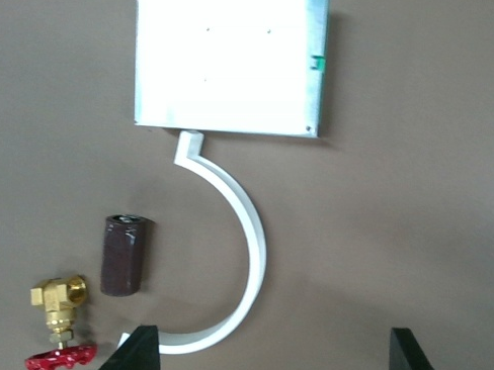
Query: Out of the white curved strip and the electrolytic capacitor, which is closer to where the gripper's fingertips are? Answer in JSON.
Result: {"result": "white curved strip"}
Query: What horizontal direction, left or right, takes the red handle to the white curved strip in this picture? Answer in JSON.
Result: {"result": "right"}
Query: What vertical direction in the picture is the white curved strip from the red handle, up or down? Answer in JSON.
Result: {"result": "up"}
